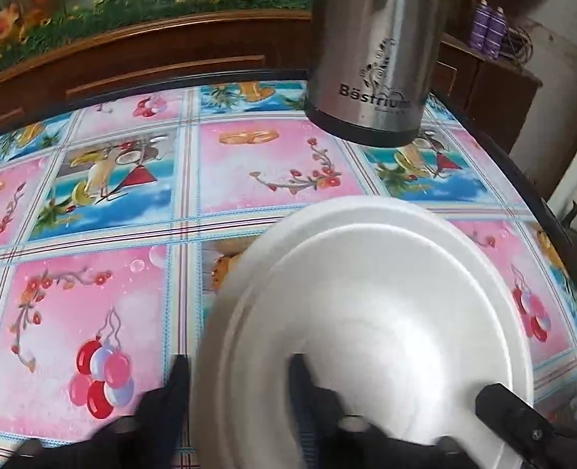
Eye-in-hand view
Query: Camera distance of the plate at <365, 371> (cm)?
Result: Looks like 14.5 centimetres.
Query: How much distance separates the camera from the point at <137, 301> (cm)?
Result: Around 17.1 centimetres.
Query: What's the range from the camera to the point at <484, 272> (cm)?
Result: It's roughly 14.2 centimetres from the lens.
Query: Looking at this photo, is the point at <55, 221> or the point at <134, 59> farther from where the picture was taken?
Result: the point at <134, 59>
